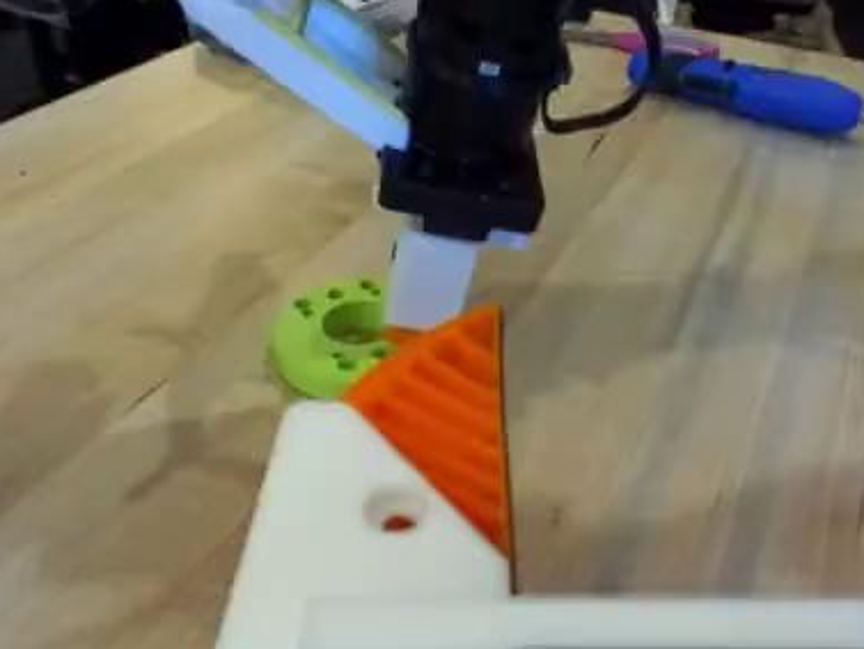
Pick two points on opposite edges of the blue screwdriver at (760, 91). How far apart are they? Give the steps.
Real size ≈ 17.9 cm
Endpoints: (660, 68), (863, 116)
Size in the image = √((863 − 660)² + (116 − 68)²) = 209 px
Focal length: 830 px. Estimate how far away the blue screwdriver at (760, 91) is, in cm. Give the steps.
Distance from the camera = focal length × real size ÷ size in the image = 830 × 17.9 ÷ 209 = 71.1 cm
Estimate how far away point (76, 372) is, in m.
0.428
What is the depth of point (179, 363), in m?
0.438
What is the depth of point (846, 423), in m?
0.433
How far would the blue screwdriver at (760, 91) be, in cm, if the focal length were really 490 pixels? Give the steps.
Distance from the camera = focal length × real size ÷ size in the image = 490 × 17.9 ÷ 209 = 42.0 cm
